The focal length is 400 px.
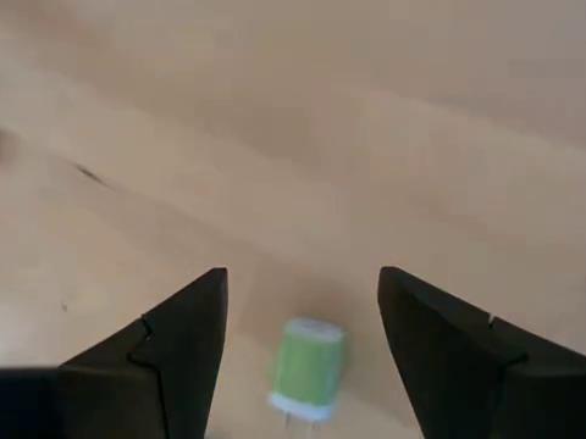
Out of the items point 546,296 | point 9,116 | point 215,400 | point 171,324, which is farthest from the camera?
point 9,116

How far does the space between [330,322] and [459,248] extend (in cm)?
7.2

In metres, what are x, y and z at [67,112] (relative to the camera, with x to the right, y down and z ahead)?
(-0.145, -0.069, 0.245)

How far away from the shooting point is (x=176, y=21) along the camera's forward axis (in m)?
0.220

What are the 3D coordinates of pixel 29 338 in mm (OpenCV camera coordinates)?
(-185, 84, 267)

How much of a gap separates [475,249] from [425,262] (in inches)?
0.87

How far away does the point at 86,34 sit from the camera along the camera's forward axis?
0.238 meters

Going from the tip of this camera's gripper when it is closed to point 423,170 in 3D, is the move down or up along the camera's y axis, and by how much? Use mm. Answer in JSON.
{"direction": "up", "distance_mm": 41}

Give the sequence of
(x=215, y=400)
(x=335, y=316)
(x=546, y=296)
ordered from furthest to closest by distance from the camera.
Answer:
(x=215, y=400), (x=335, y=316), (x=546, y=296)

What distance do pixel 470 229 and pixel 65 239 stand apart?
0.240 meters

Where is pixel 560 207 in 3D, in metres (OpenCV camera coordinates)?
(0.113, -0.005, 0.172)

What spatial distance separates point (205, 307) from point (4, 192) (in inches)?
10.45

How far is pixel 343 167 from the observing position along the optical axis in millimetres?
197

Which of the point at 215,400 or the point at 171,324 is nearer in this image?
the point at 171,324

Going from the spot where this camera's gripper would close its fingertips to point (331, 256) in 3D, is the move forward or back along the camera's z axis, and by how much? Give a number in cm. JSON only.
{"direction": "forward", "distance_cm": 9.2}

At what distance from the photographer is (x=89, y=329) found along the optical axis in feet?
0.819

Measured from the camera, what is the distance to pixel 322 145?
0.199 meters

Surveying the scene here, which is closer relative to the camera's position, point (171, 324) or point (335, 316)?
point (171, 324)

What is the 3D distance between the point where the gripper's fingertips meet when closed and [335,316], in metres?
0.100

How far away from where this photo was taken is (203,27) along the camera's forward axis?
0.705 ft

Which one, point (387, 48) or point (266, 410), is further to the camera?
point (266, 410)

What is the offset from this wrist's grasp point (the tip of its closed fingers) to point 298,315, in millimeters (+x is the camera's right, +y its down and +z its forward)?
(-2, 32, 98)

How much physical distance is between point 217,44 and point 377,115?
0.096 meters

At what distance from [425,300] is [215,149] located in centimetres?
16.0

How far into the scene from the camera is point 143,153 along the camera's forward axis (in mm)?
230

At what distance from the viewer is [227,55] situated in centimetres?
21.2

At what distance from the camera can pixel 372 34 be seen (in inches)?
7.48
